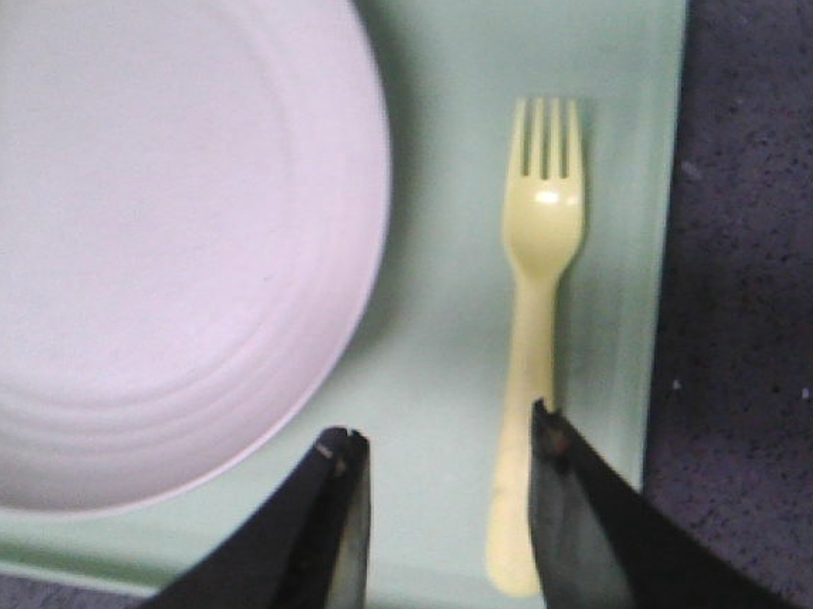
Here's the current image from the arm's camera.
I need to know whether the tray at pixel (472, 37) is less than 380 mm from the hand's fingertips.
Yes.
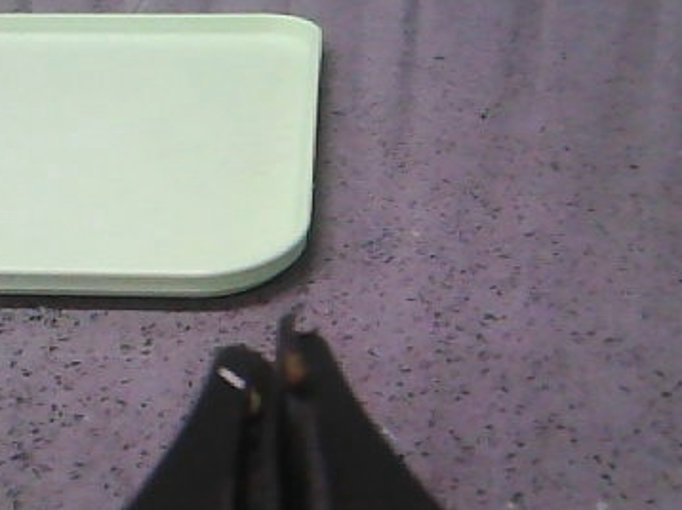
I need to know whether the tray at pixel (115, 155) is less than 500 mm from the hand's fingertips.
Yes.
